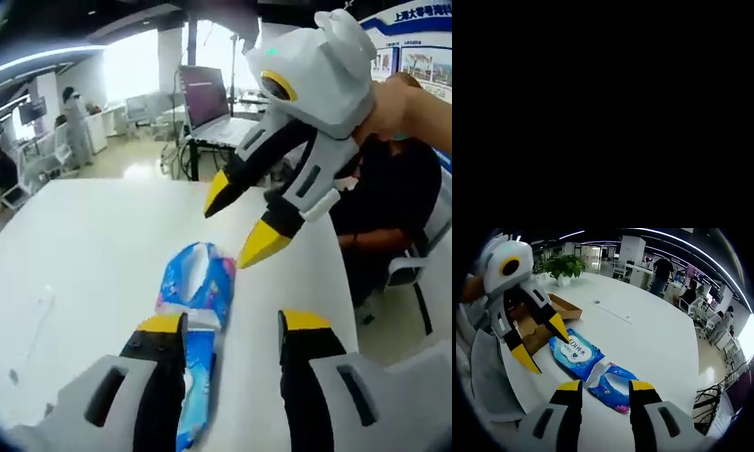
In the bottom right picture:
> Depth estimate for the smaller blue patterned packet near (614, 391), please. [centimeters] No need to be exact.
20
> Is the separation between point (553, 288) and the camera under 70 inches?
Yes.
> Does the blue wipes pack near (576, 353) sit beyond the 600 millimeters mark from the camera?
No.
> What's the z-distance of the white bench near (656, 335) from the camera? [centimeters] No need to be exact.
43
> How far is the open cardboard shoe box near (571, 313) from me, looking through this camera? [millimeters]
366
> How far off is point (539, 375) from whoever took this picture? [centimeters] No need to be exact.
25
